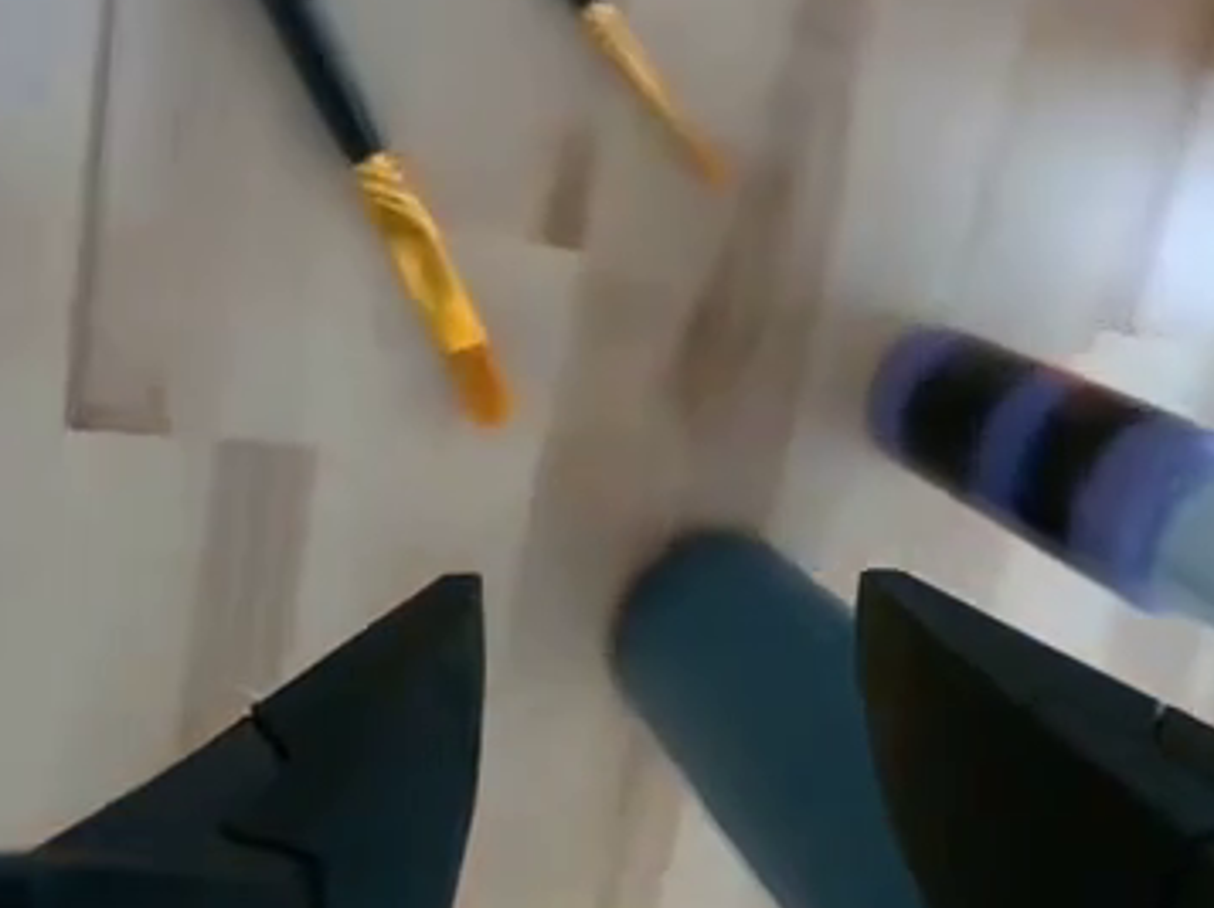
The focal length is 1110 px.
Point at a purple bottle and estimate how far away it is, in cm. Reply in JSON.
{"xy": [1134, 491], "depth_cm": 18.5}
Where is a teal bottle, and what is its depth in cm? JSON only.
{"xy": [773, 773], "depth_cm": 18.9}
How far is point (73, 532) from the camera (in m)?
0.20
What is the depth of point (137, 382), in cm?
19.1
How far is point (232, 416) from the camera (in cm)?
19.9
